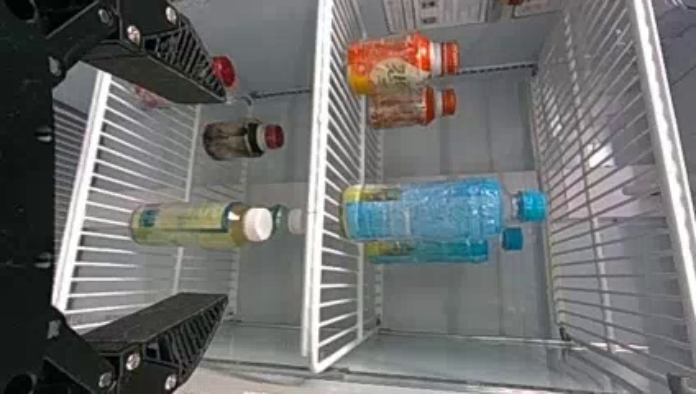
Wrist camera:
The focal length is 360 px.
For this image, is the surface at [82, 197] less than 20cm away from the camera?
No.
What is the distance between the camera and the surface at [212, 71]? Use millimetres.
165mm.
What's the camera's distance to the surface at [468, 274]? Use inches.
24.2in.
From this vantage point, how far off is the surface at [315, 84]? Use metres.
0.346m.
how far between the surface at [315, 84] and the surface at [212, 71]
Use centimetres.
19.1cm.
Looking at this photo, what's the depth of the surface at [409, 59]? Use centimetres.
39.9cm.
